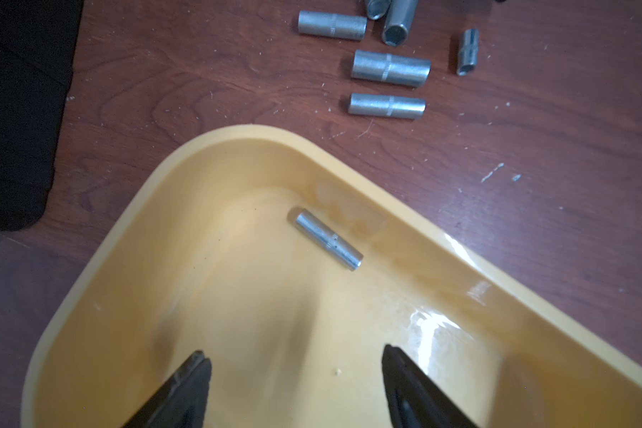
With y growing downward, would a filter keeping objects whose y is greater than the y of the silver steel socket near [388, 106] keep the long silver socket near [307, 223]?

Yes.

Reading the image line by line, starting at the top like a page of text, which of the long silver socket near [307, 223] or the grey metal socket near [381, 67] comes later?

The long silver socket.

